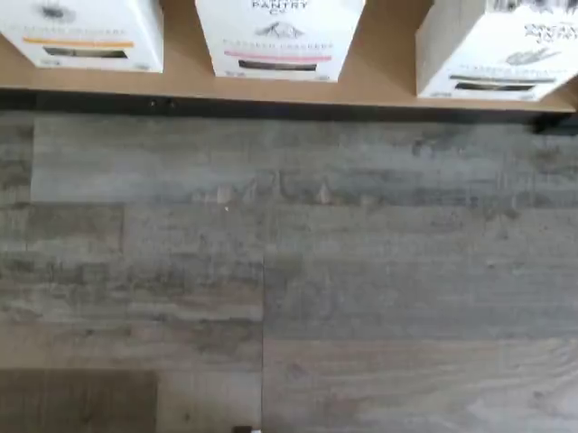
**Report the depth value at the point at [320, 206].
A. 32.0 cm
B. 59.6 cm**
B

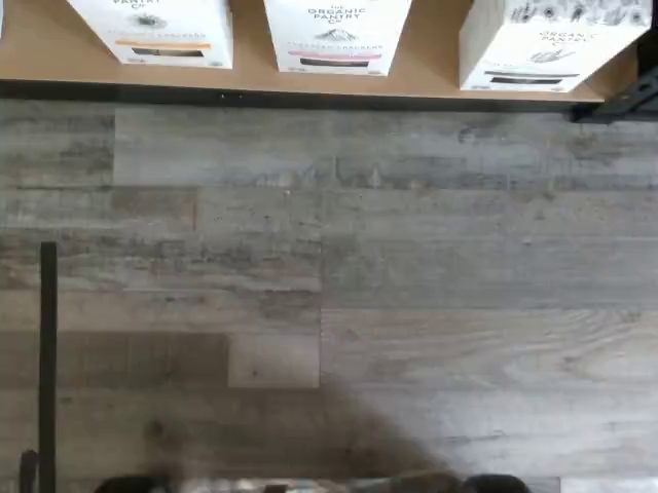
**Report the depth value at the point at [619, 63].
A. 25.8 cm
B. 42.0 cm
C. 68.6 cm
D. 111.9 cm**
C

